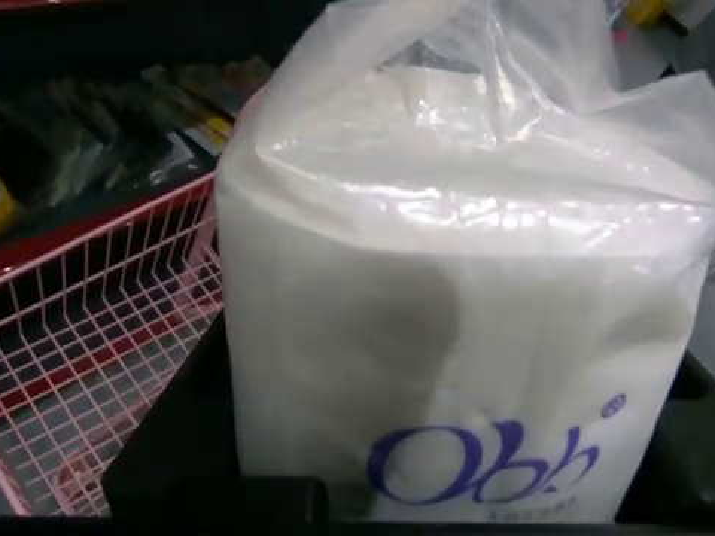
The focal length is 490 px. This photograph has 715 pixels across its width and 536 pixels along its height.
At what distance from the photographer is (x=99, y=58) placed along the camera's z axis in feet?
3.03

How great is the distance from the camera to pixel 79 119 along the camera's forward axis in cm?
86.3

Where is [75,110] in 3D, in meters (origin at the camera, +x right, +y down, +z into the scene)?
(-0.493, -0.275, 0.870)

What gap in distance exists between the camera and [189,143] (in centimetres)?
94.0

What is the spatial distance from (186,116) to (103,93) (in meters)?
0.15

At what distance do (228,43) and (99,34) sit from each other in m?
0.27

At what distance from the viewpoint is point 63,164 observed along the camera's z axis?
31.97 inches

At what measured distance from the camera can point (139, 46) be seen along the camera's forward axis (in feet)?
3.15

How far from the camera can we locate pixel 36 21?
0.82 metres

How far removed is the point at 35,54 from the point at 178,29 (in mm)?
259

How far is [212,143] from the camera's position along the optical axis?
95.3 cm

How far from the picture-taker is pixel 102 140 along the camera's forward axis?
0.85 meters

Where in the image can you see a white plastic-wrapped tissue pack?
(464, 298)

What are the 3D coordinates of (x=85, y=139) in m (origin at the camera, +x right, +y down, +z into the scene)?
(-0.459, -0.218, 0.841)

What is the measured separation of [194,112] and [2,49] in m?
0.30
